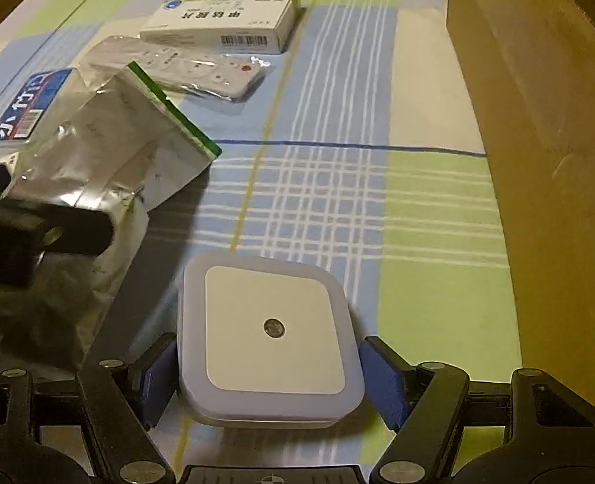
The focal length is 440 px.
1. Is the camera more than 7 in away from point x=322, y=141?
Yes
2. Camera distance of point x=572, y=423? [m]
0.068 m
